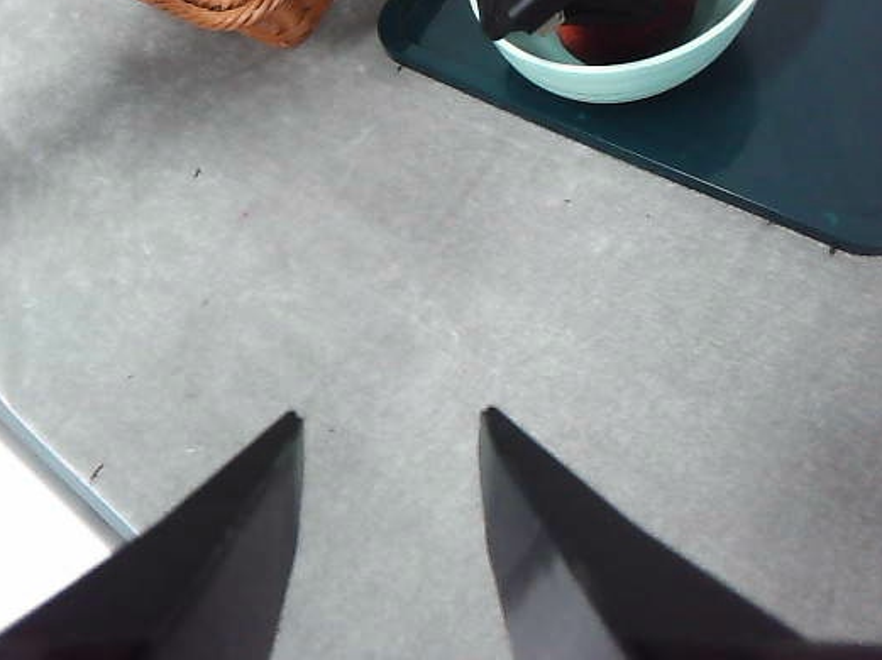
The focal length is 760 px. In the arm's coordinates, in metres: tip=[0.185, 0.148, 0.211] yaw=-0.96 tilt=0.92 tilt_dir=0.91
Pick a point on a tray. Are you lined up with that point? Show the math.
Tray: at (799, 127)
Where the gripper would land if lowered straight down: (570, 562)
Offset right in the image ≈ 0.110 m
Offset up in the image ≈ 0.160 m
Image right, in the arm's axes = (cos(yaw), sin(yaw)) = (cos(-0.96), sin(-0.96)) = (0.574, -0.819)
Image up, in the arm's axes = (-sin(yaw), cos(yaw)) = (0.819, 0.574)
Move = offset right · image right + offset up · image up = 0.110 · (0.574, -0.819) + 0.160 · (0.819, 0.574) = (0.194, 0.002) m
Target = tip + move = (0.185, 0.148) + (0.194, 0.002) = (0.379, 0.150) m
Length of the move = √(0.194² + 0.002²) = 0.194 m
Lined up (within 0.02 m)? 0.194 ≥ 0.02, so no
